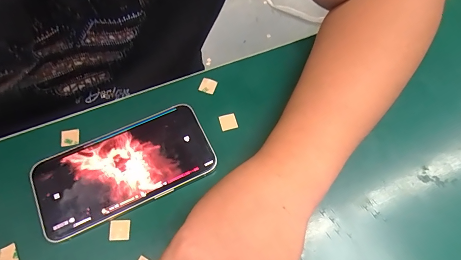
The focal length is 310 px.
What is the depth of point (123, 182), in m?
0.26
